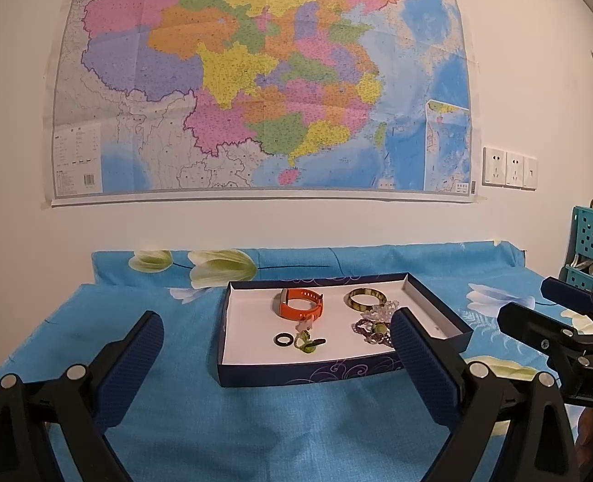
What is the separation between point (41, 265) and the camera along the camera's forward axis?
45.3 cm

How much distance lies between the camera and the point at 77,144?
40.2 centimetres

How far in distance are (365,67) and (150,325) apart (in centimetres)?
52.7

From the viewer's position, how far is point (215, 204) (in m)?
0.479

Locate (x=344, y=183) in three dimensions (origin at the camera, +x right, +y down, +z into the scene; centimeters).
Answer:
(8.7, -10.4, 50.0)

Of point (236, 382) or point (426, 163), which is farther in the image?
point (426, 163)

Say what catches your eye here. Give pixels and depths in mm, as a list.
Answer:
- coloured wall map [264,69]: 418 mm
- blue floral cloth [227,431]: 194 mm

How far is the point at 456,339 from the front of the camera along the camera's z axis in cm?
27.8

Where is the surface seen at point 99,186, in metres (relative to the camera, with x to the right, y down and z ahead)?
(-0.375, -0.103, 0.435)

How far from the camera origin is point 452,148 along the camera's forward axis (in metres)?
0.511

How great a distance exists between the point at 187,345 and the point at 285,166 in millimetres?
329

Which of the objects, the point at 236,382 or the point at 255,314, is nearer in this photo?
the point at 236,382

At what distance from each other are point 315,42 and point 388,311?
0.465m

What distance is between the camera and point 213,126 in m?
0.439

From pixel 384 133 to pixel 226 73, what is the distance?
0.305m

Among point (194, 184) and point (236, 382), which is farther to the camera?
point (194, 184)

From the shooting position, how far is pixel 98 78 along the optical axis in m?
0.371

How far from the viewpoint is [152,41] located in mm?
371
